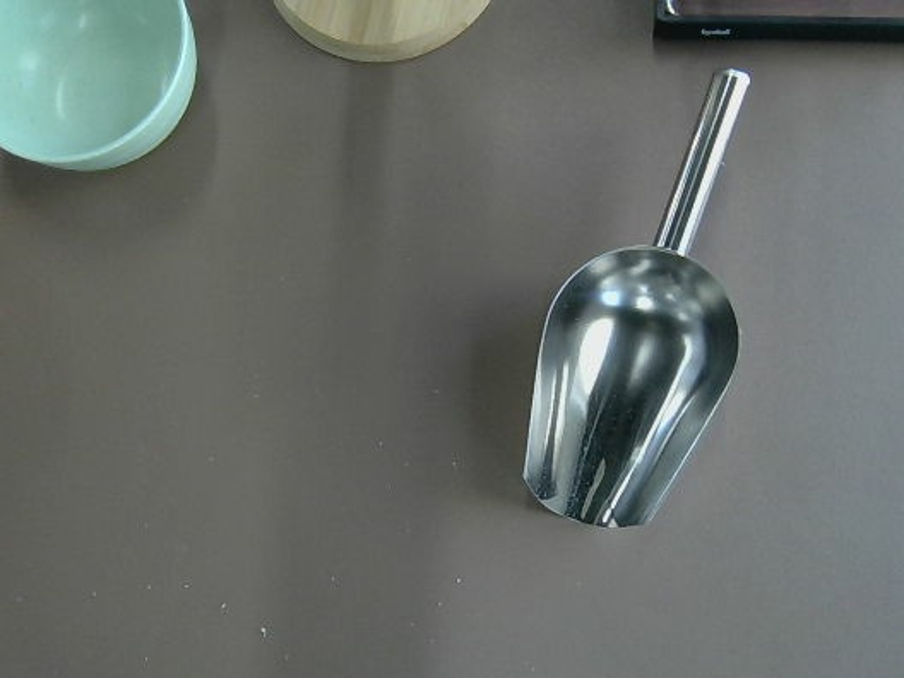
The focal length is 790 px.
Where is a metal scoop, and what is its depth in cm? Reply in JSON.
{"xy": [641, 333], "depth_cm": 42.1}
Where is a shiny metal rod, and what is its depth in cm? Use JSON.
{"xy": [728, 89], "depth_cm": 39.3}
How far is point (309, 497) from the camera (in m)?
0.452
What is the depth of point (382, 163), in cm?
46.7
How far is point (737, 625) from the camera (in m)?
0.425
